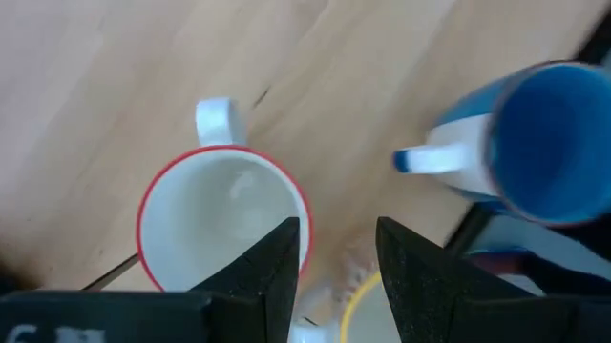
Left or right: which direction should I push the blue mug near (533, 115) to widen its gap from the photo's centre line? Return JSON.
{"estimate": "right"}
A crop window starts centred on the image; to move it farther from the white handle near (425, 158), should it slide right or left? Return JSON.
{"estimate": "left"}
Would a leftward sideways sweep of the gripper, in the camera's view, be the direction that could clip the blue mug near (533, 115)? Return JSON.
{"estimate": "no"}
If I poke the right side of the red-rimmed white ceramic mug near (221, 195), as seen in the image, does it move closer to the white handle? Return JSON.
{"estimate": "no"}
